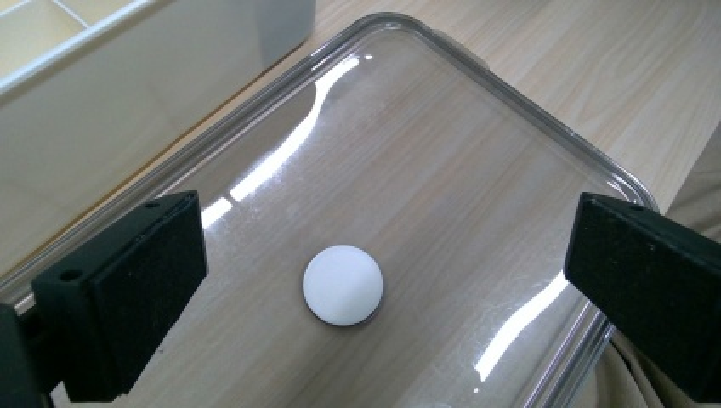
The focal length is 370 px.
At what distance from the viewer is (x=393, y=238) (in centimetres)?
17.9

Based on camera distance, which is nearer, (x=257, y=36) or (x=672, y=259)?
(x=672, y=259)

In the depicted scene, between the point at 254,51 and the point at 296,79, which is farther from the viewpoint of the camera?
the point at 296,79

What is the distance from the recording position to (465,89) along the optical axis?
0.713 ft

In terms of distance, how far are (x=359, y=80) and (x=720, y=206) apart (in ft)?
0.83

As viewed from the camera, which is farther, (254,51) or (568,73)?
(568,73)

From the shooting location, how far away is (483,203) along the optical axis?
191mm

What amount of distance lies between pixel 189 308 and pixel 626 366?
22.6cm

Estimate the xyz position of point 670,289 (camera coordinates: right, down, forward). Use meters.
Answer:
(0.055, 0.015, 0.065)

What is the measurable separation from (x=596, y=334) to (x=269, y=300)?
0.494ft

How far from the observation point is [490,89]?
218mm

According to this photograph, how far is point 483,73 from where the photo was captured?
0.721ft

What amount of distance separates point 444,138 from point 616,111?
113 mm

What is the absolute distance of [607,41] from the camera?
0.802 feet

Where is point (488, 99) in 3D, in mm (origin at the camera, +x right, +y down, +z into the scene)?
(75, -62, 216)

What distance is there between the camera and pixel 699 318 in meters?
0.06

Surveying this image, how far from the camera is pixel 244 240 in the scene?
17.2 centimetres

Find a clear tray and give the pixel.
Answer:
(476, 119)
